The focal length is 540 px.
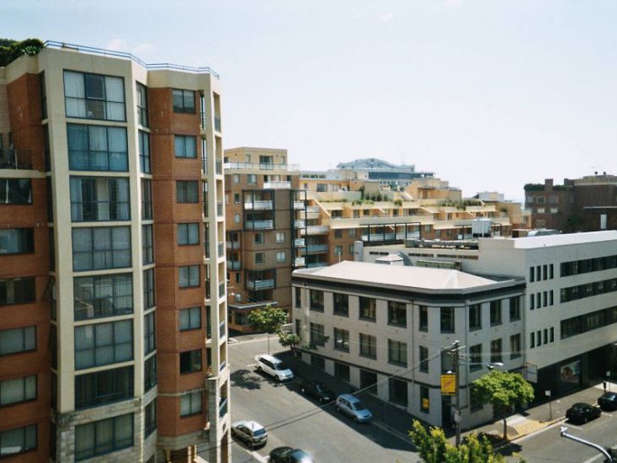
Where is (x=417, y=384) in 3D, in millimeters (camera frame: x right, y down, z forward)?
(8217, 11472, 40375)

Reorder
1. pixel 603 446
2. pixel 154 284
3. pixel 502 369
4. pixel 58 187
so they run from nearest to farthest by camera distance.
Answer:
pixel 58 187
pixel 154 284
pixel 603 446
pixel 502 369

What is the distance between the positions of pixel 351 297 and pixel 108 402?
2475 cm

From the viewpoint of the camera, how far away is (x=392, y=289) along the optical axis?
42750mm

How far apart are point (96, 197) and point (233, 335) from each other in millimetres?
41038

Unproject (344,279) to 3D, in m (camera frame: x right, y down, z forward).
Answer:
(3.15, 4.21, 46.81)

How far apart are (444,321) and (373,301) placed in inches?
261

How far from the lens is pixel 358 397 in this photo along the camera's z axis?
43.4m

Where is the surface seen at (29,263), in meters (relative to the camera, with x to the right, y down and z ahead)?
(-12.99, 1.47, 24.98)

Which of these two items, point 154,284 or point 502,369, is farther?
point 502,369

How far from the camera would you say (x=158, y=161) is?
28.0 m

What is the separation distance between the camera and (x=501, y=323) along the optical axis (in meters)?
42.8

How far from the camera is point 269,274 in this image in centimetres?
6719

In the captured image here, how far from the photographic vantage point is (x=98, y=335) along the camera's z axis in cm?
2538

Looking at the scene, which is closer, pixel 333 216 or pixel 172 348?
pixel 172 348

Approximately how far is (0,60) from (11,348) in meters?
14.0

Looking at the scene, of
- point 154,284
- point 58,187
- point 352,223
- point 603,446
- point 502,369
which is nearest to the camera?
point 58,187

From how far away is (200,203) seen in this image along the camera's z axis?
29.2 meters

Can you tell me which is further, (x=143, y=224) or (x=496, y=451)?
(x=496, y=451)

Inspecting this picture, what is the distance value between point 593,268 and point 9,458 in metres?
49.6

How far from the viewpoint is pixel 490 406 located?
41.4 m

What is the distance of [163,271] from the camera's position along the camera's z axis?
28.4m

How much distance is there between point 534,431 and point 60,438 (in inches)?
1259
